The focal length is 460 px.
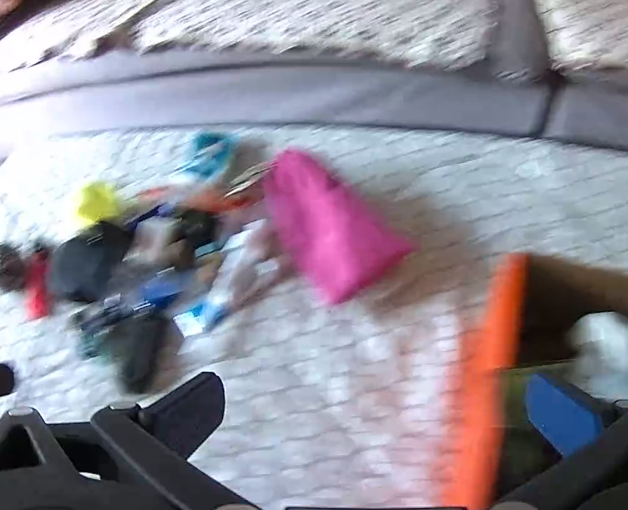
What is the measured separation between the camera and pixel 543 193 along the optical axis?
0.416 metres

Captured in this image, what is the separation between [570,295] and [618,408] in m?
0.221

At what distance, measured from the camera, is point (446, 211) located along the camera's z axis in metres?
0.416

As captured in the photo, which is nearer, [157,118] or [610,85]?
[610,85]

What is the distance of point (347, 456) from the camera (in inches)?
11.84

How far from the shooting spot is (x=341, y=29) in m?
0.753

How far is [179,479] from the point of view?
68 mm

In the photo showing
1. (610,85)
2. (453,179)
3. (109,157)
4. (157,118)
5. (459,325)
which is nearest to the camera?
(459,325)

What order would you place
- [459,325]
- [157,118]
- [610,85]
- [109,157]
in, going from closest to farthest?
[459,325] < [109,157] < [610,85] < [157,118]

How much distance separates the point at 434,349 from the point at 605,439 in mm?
274

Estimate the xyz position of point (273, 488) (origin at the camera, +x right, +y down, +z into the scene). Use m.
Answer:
(-0.032, 0.158, 0.292)

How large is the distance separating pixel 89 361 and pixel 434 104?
0.753 meters

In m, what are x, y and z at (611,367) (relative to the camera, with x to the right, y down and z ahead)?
(0.166, 0.063, 0.221)

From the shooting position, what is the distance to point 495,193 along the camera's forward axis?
423mm

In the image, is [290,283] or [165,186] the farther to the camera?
[165,186]

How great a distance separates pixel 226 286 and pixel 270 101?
62.3 centimetres

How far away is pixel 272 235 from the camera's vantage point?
40.8 cm

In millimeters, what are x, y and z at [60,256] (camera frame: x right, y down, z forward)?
(-245, 0, 405)

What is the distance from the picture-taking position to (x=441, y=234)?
1.316 ft

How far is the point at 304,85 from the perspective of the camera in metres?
0.862

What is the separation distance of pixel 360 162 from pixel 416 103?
0.474 m

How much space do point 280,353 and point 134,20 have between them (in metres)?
0.813

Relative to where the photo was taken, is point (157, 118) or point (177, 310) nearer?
point (177, 310)
